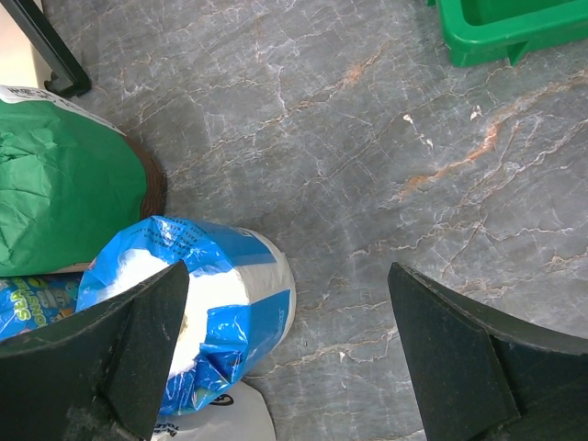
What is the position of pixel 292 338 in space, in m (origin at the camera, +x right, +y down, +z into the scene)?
(0.000, 0.093, 0.284)

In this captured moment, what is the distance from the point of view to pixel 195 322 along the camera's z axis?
19.3 centimetres

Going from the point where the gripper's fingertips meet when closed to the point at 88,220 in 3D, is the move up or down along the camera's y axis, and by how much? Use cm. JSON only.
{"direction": "up", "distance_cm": 2.2}

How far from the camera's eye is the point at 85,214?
0.24 metres

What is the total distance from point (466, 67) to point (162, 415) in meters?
0.31

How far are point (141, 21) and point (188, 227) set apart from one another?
257 mm

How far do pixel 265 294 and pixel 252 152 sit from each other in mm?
138

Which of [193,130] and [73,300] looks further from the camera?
[193,130]

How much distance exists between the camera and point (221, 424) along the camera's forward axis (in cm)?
22.1

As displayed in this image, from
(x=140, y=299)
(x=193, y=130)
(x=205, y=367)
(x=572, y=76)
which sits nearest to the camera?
(x=140, y=299)

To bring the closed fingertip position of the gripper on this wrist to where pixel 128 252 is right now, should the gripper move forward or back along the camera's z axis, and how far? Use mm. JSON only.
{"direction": "forward", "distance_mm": 48}

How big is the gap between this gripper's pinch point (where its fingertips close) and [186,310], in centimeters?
7.7

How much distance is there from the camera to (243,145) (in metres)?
0.30

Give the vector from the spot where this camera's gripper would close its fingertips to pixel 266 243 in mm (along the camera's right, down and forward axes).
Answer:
(-17, -4, 122)

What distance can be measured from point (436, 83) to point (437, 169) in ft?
0.22

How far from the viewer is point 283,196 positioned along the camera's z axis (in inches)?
11.55

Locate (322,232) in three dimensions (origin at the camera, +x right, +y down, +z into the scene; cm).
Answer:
(2.4, 0.9, 28.3)

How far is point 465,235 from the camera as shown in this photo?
0.26m

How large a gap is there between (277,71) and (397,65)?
3.82 inches

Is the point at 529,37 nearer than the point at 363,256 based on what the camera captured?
Yes

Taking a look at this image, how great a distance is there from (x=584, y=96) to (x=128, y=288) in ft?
1.05

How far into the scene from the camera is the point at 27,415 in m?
0.06

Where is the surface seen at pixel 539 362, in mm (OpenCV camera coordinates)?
(42, 24, 61)

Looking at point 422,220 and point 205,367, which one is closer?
point 205,367

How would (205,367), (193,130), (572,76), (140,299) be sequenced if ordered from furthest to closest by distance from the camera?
1. (193,130)
2. (572,76)
3. (205,367)
4. (140,299)

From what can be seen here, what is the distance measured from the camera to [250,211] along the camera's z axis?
0.30 meters

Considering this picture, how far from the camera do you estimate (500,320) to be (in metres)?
0.09
